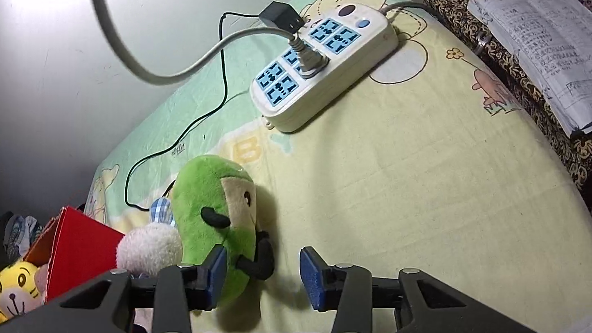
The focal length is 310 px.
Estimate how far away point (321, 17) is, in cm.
38.8
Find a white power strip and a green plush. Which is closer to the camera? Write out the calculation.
White power strip: pixel (356, 36), depth ≈ 26.6 cm
Green plush: pixel (213, 193), depth ≈ 23.2 cm
Compare the depths: 23.2 < 26.6
Closer to the camera: green plush
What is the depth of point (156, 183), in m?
0.452
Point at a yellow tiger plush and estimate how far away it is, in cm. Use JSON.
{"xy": [15, 293], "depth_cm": 33.0}
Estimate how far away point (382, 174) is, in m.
0.223
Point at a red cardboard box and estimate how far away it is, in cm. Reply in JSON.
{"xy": [79, 247], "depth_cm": 29.0}
